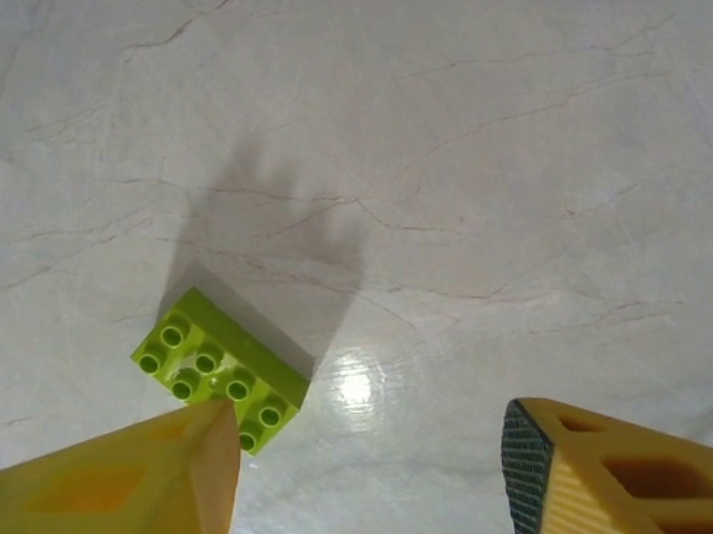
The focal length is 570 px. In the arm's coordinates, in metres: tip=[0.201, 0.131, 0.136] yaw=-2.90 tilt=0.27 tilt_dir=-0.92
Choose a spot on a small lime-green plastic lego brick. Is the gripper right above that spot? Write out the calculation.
Small lime-green plastic lego brick: pixel (197, 350)
Going straight down, the gripper lands at: (405, 236)
Error right in the picture ≈ -0.078 m
Error up in the picture ≈ -0.041 m
Picture right, in the arm's axes = (cos(yaw), sin(yaw)) = (cos(-2.90), sin(-2.90)) = (-0.971, -0.239)
Picture up, in the arm's axes = (-sin(yaw), cos(yaw)) = (0.239, -0.971)
Move = error right × picture right + error up × picture up = -0.078 × (-0.971, -0.239) + (-0.041) × (0.239, -0.971) = (0.066, 0.058) m
Goal = tip + move = (0.201, 0.131) + (0.066, 0.058) = (0.267, 0.189) m
Length of the move = √(0.066² + 0.058²) = 0.088 m
Lined up (within 0.02 m)? 0.088 ≥ 0.02, so no
